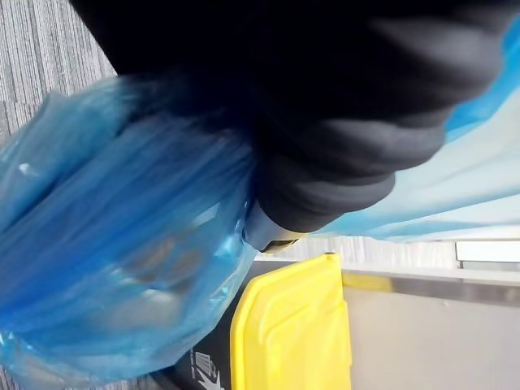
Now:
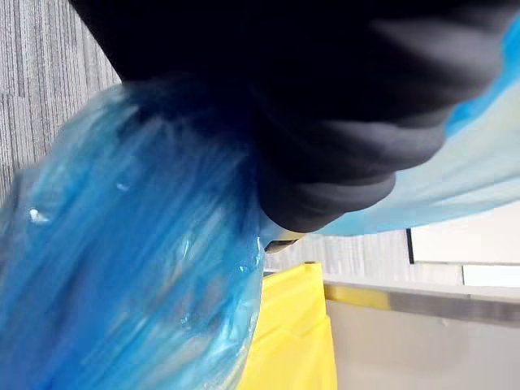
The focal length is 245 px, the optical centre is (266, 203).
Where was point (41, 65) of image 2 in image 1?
[61, 73]
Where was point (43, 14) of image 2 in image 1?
[57, 19]
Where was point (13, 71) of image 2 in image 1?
[36, 81]
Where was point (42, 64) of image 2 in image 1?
[62, 72]
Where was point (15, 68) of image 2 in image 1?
[37, 78]
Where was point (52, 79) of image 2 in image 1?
[72, 86]
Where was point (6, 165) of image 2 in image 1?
hidden
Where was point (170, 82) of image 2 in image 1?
on the gripper
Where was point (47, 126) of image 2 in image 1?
hidden
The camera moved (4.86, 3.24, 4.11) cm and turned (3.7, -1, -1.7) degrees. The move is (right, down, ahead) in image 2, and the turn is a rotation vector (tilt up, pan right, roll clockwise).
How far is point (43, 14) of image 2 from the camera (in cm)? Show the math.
Same point in image 1: (57, 19)
Lens distortion: too large to triangulate
Depth by eye ≈ 51.4 cm
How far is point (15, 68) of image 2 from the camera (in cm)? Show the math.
Same point in image 1: (37, 78)
Lens distortion: too large to triangulate
Depth by eye ≈ 48.0 cm
